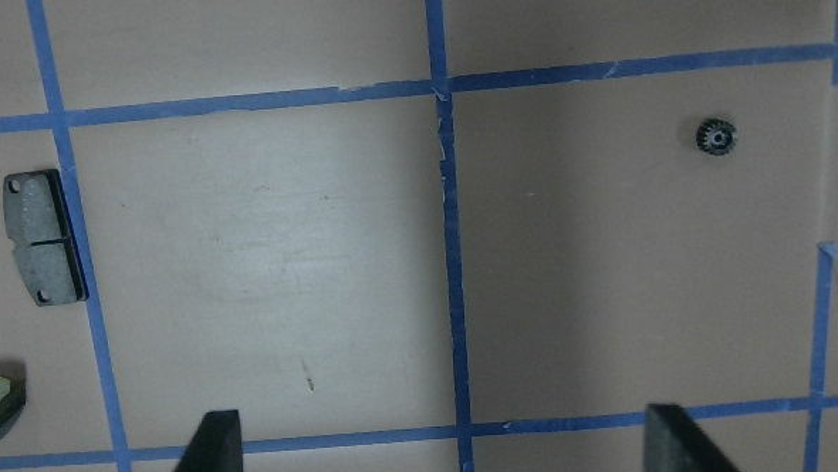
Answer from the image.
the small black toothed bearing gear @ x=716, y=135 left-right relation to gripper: right
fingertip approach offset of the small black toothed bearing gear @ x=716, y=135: 253 mm
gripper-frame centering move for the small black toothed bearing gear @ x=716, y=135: right 191 mm, up 61 mm
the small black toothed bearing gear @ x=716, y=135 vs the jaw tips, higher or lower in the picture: higher
